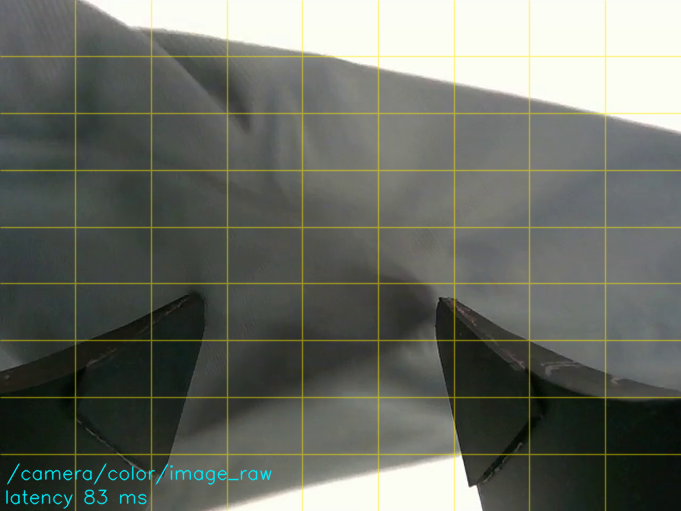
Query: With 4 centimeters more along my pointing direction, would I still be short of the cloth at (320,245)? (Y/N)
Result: N
